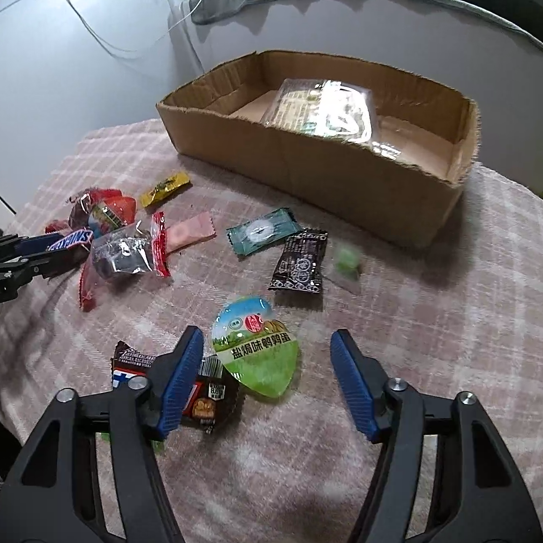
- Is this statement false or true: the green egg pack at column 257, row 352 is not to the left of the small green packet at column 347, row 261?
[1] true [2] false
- [2] false
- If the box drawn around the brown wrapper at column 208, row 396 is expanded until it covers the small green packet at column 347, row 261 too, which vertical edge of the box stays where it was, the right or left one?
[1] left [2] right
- [1] left
